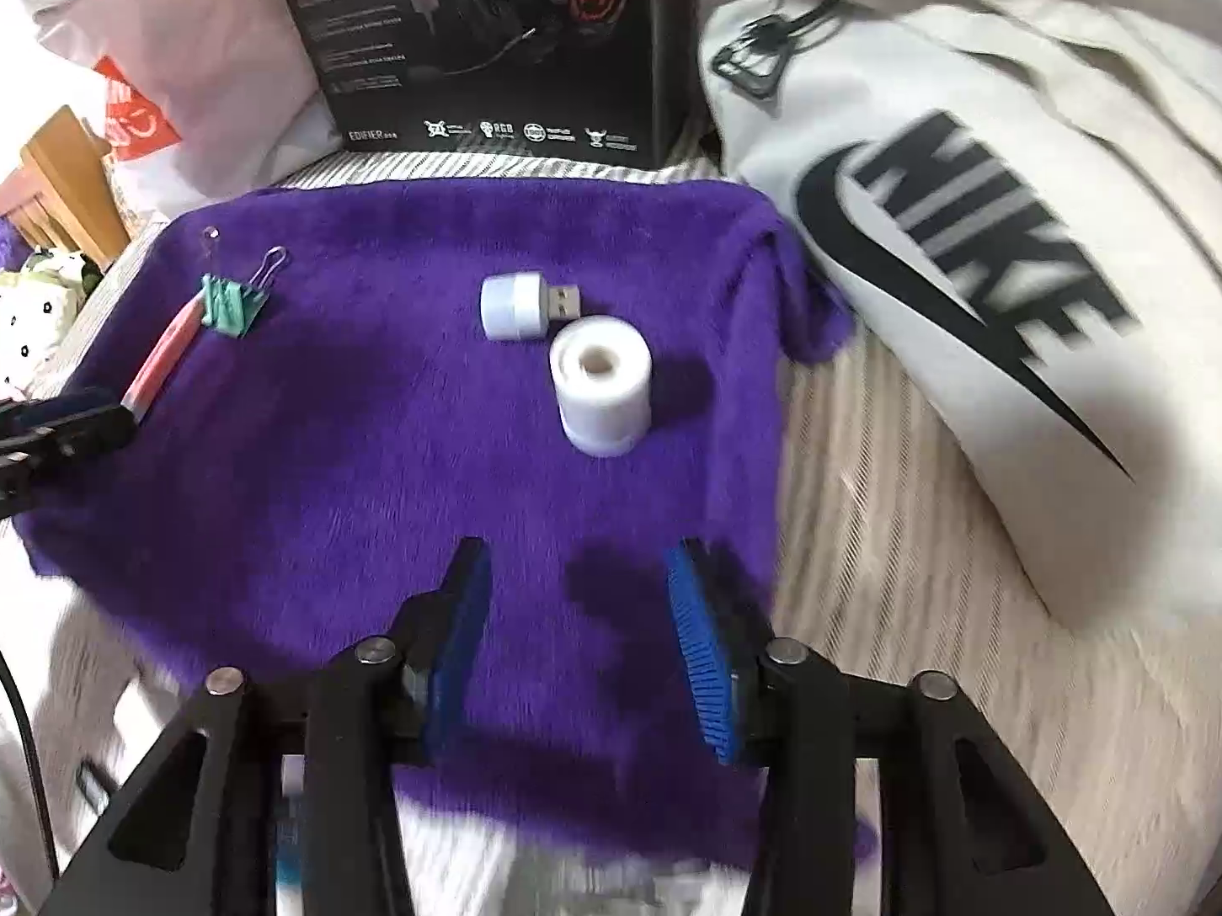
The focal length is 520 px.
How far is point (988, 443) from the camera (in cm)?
12.9
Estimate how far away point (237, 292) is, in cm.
19.9
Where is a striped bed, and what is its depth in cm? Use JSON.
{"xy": [908, 522], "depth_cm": 14.8}
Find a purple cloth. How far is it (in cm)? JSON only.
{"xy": [369, 454], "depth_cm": 17.4}
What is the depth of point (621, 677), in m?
0.132
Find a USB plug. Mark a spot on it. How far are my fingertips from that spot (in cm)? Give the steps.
Where the fingertips would meet: pixel (585, 563), depth ≈ 12.9 cm
USB plug: pixel (525, 305), depth ≈ 17.4 cm
Ahead = object depth - fingertip depth = 17.4 - 12.9 = 4.5 cm
Right of the fingertips ≈ -2.0 cm
Down from the fingertips ≈ -7.6 cm
Distance = √(ahead² + right² + down²) = √(4.5² + (-2.0)² + (-7.6)²) = 9.1 cm
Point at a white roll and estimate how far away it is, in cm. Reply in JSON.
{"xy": [602, 386], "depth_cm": 14.3}
